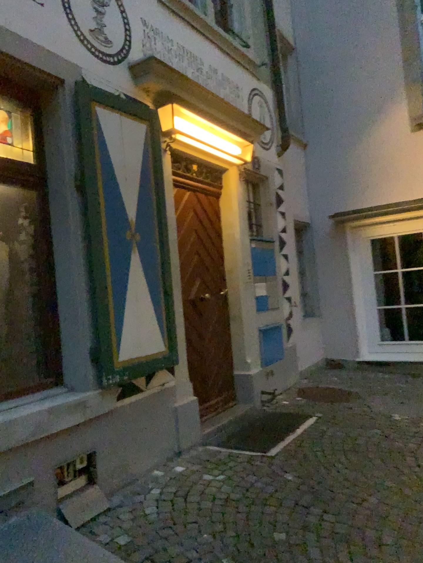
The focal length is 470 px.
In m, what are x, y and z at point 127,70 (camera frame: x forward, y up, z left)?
(3.36, 1.47, 0.59)

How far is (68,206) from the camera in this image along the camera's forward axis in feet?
9.61

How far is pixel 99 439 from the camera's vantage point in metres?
2.88

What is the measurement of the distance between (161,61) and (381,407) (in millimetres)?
3606

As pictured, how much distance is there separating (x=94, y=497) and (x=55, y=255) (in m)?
1.48

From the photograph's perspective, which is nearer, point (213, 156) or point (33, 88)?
point (33, 88)

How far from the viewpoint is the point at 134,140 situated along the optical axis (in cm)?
326

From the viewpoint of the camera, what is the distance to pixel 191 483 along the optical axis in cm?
301

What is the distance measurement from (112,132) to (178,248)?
1.24 meters

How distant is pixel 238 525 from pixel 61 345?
146cm

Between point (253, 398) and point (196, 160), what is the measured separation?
7.86ft

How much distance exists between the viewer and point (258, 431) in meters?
3.92

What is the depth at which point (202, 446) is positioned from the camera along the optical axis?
3633 mm

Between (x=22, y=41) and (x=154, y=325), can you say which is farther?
(x=154, y=325)

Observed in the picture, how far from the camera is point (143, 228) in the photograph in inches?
129

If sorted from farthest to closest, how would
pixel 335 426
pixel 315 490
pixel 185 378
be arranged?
pixel 335 426 > pixel 185 378 > pixel 315 490

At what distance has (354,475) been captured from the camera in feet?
10.1

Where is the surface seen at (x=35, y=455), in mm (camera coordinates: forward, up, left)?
(2453, -943, 918)

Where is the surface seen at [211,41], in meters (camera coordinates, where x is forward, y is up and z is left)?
(4.66, 2.33, -0.01)

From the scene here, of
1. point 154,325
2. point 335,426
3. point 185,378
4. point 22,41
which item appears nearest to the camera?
point 22,41

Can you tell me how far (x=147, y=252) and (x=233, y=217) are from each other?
1746 millimetres

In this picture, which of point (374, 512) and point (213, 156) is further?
point (213, 156)

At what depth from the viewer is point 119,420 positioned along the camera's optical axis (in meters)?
3.01
